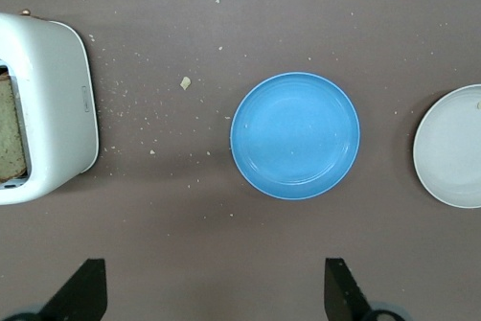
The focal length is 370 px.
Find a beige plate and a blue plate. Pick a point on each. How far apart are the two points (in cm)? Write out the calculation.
Beige plate: at (475, 146), depth ≈ 57.6 cm
Blue plate: at (295, 135), depth ≈ 58.3 cm
Difference in the image plane ≈ 28.2 cm
Depth difference = 58.3 − 57.6 = 0.7 cm
Straight-line distance = √(difference in the image plane² + depth difference²) = √(28.2² + 0.7²) = 28.2 cm
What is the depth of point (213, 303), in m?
0.63
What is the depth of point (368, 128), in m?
0.59
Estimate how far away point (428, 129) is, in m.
0.58
